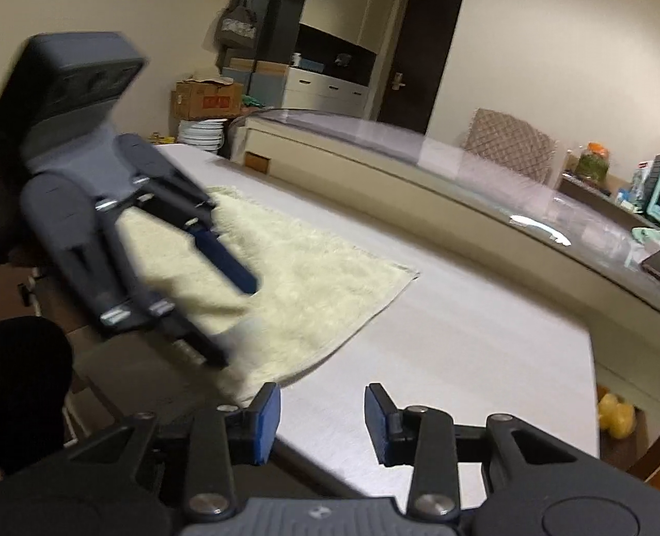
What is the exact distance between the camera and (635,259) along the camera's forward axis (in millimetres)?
455

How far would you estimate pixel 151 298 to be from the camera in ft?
0.538

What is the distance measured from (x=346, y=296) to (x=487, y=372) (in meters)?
0.133

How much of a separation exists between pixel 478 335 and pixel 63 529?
0.333 m

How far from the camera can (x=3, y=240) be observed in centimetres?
17.2

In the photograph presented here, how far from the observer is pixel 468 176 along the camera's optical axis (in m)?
0.561

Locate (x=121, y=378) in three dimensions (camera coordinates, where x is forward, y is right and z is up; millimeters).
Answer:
(546, -344, -177)

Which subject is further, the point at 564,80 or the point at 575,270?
the point at 564,80

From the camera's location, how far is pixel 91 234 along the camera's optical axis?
15.4 centimetres

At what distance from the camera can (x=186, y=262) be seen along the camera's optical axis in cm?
30.8

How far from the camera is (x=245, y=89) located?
8.982ft

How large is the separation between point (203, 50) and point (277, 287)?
2648 millimetres

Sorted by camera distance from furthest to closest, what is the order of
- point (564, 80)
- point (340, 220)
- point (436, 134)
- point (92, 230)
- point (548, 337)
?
point (436, 134), point (564, 80), point (340, 220), point (548, 337), point (92, 230)

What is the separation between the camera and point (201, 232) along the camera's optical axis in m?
0.234

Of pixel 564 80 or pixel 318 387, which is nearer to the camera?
pixel 318 387

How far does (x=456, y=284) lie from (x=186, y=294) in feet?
0.931

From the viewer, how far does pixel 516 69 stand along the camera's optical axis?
1563 mm

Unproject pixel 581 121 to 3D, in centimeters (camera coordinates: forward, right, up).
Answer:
(143.2, 117.9, 71.9)

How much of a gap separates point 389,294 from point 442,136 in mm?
1801

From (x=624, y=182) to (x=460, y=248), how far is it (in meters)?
1.516

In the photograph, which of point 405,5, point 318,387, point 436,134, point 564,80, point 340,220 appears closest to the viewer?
point 318,387

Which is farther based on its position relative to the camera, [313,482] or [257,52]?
[257,52]

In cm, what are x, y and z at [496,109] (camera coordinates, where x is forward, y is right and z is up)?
(167.8, 82.5, 80.3)
